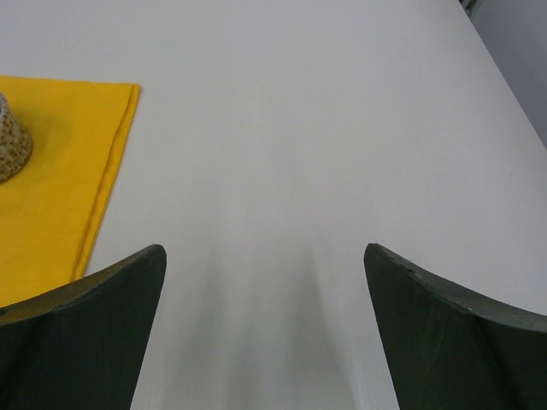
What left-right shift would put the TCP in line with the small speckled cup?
Left 0.176 m.
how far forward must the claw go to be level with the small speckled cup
0.104 m.
